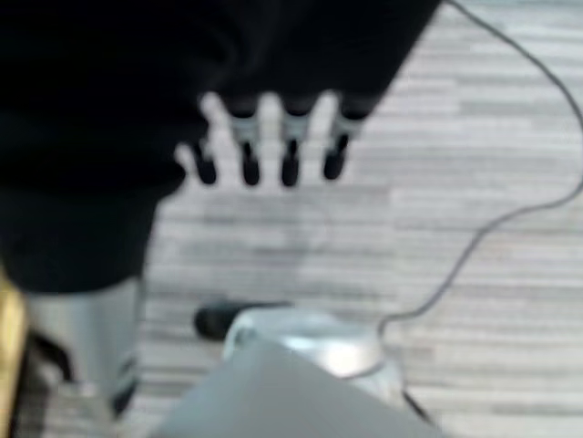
Of pixel (x=577, y=225) and pixel (x=131, y=194), the lower depth value goes to pixel (x=131, y=194).
From the lens, pixel (x=386, y=262) is about 54 centimetres away.
Between pixel (x=243, y=173) and pixel (x=232, y=297), the greater distance from the camera belongs to pixel (x=232, y=297).
The picture puts pixel (x=211, y=319) at a depth of 52 centimetres.
From the viewpoint of this photo, pixel (x=553, y=219) is 54 centimetres away.
The actual distance between pixel (x=553, y=219) and pixel (x=243, y=173) is close to 65 centimetres.
